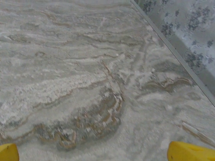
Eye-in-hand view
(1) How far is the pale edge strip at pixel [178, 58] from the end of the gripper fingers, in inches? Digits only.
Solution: 10.2
